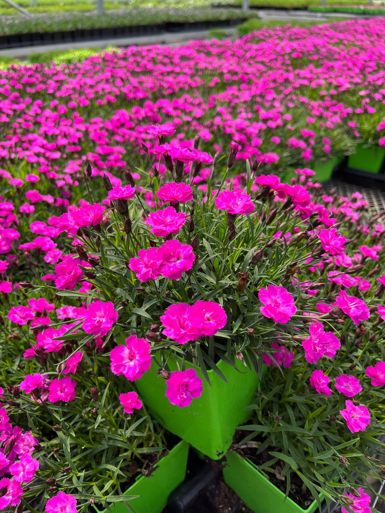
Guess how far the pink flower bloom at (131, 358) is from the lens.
Close to 36.9 cm.
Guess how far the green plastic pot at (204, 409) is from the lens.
Close to 41.7 cm.
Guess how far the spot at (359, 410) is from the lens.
Close to 41.8 cm.
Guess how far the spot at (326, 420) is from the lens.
Close to 44.9 cm.
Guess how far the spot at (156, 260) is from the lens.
Close to 36.0 cm.
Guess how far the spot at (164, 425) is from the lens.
Close to 47.3 cm.
